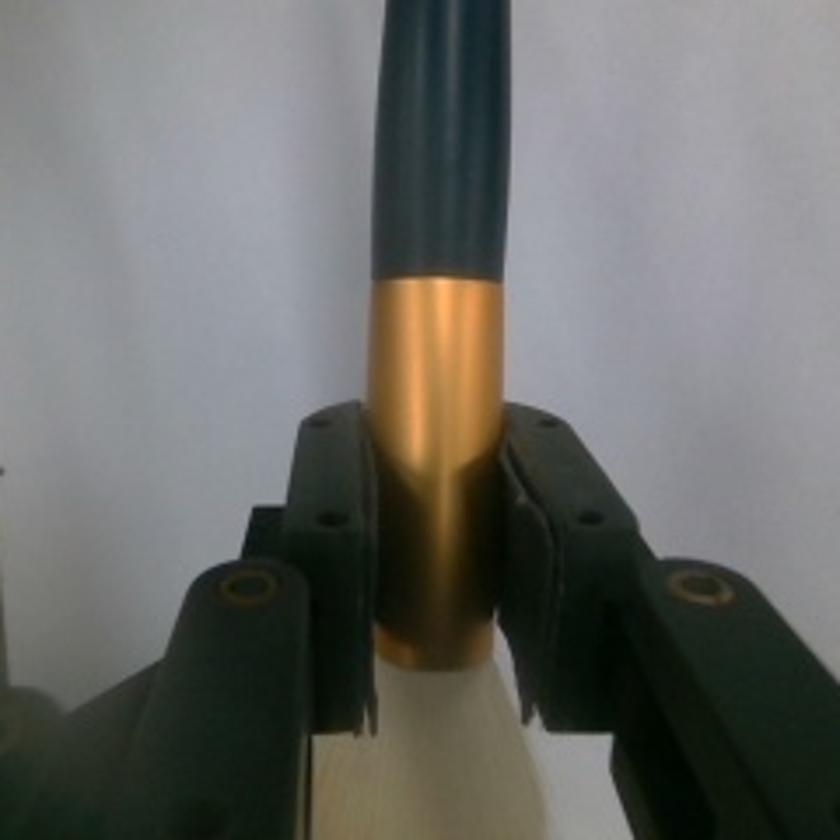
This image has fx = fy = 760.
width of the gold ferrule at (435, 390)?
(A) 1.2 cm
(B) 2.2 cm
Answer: (A) 1.2 cm
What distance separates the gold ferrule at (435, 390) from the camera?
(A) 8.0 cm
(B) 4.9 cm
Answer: (A) 8.0 cm
